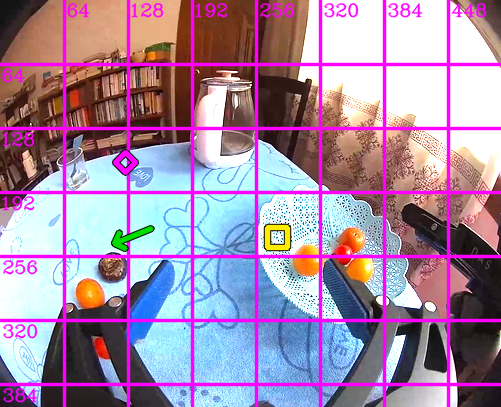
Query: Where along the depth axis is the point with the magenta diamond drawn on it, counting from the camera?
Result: 39.7 centimetres
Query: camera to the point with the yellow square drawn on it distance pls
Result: 25.4 centimetres
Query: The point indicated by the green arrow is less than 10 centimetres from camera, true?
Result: no
